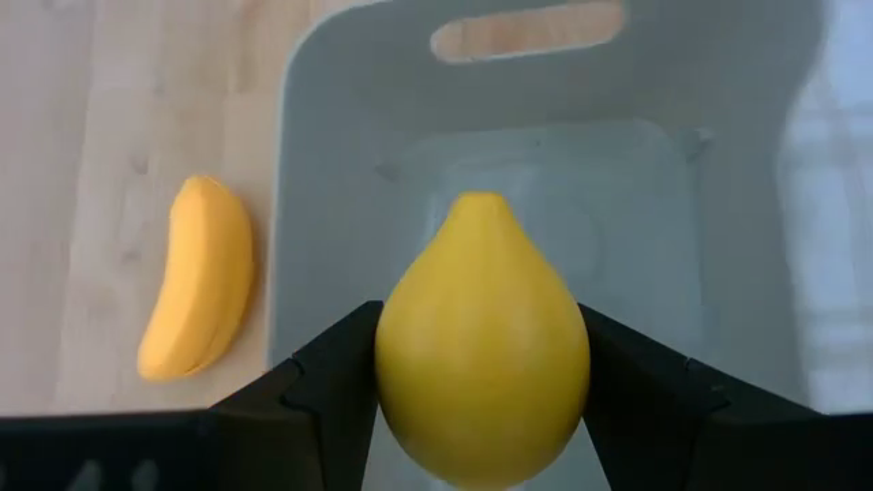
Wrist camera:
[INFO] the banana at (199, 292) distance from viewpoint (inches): 7.0
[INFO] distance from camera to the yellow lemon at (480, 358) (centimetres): 7.6
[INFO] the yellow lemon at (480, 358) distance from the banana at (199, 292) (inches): 5.8
